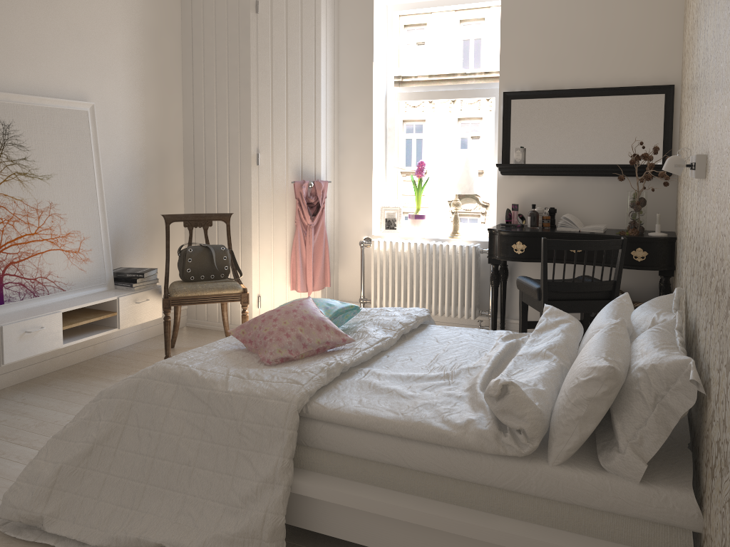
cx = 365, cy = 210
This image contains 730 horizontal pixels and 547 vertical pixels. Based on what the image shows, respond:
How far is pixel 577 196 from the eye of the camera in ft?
13.7

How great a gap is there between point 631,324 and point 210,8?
3.57m

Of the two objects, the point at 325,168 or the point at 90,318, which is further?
the point at 325,168

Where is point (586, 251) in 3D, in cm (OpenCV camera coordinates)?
(115, 21, 326)

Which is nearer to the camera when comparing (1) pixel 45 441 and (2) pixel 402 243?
(1) pixel 45 441

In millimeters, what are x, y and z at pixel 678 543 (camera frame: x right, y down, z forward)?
(766, 816, 1537)

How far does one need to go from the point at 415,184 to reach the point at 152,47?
6.90ft

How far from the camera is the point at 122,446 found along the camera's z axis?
2147mm

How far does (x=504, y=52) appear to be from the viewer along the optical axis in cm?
431

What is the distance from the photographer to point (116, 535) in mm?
1944

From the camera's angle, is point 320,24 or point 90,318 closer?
point 90,318

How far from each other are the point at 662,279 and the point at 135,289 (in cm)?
318

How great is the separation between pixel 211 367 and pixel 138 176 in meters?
2.44

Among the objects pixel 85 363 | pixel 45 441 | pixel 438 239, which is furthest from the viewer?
pixel 438 239

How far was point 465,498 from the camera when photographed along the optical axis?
176cm

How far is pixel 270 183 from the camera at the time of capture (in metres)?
4.51

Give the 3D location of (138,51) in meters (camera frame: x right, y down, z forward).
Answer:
(-1.53, -1.08, 4.26)

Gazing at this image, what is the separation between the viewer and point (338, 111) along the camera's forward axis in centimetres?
485

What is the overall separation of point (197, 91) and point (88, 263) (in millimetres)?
1520

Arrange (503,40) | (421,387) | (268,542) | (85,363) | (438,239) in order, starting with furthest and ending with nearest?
(438,239), (503,40), (85,363), (421,387), (268,542)

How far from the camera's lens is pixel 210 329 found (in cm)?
468

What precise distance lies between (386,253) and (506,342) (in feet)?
6.85

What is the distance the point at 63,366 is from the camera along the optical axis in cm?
379
